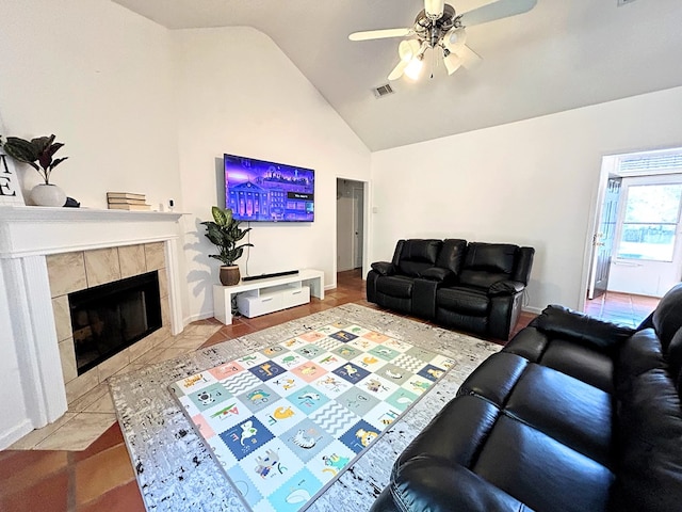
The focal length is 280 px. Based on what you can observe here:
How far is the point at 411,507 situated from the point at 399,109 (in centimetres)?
457

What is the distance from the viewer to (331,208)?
4789mm

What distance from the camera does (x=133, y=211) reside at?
91.1 inches

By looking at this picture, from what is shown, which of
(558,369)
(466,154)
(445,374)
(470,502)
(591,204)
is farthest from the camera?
(466,154)

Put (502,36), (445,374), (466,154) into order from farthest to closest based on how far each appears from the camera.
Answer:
(466,154) > (502,36) > (445,374)

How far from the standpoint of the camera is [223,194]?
11.4 ft

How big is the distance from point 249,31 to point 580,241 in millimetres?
4839

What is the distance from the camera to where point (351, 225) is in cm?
672

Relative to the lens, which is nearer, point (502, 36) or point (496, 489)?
point (496, 489)

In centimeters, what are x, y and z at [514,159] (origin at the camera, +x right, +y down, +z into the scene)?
(237, -132, 379)

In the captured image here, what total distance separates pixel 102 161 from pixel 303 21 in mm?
2603

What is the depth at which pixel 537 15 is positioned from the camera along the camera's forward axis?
2.51m

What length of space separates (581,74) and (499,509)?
13.0ft

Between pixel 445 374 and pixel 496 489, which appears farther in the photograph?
pixel 445 374

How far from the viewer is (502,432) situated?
3.50 feet

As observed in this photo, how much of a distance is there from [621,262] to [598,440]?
216 inches

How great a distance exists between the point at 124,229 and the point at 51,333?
925 mm

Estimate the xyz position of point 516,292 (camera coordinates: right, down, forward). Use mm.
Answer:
(1825, 383, 2883)

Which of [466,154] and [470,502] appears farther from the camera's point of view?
[466,154]

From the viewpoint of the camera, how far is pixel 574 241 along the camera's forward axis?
3438 mm

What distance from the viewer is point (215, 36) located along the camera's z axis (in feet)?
10.5

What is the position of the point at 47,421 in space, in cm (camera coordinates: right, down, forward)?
(-184, 104, 174)

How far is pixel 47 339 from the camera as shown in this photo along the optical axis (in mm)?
1760
